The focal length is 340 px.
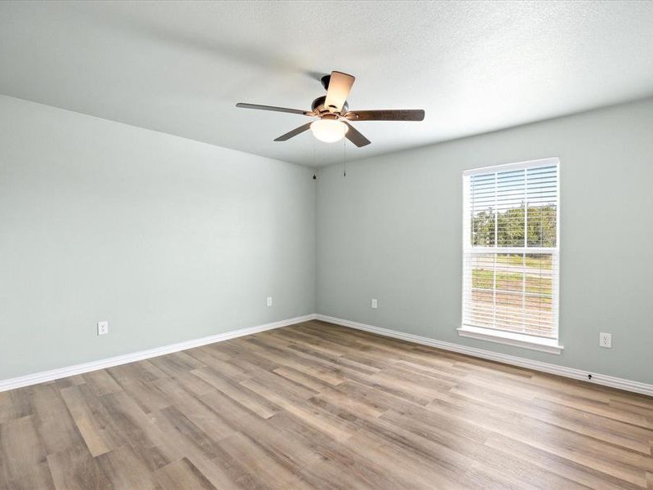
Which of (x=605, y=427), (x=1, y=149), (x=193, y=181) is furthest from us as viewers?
(x=193, y=181)

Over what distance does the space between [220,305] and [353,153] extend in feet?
8.73

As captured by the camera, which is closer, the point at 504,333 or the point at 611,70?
the point at 611,70

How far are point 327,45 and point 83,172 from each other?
268 centimetres

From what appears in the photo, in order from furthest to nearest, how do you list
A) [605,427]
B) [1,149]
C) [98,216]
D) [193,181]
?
1. [193,181]
2. [98,216]
3. [1,149]
4. [605,427]

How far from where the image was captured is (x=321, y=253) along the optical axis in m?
5.50

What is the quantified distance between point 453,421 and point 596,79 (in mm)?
2673

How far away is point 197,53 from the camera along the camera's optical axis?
86.3 inches

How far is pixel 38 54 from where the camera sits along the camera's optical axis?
2.20 meters

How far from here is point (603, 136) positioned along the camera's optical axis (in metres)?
3.03

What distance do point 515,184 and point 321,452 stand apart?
315 centimetres

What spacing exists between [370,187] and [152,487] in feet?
13.1

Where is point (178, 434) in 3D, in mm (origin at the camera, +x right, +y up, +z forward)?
(-966, -1235, 2202)

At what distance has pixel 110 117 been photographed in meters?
3.31

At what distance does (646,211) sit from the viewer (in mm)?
2846

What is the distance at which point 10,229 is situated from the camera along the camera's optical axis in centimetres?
287

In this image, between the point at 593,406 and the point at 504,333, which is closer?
the point at 593,406

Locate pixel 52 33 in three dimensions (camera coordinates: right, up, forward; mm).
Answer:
(-1612, 1241, 1983)

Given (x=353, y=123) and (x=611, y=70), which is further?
(x=353, y=123)

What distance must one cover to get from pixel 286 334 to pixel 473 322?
2359 millimetres

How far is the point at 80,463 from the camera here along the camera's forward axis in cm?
192

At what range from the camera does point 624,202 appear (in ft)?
9.66

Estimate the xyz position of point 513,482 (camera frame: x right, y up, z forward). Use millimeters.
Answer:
(976, -1237, 1782)
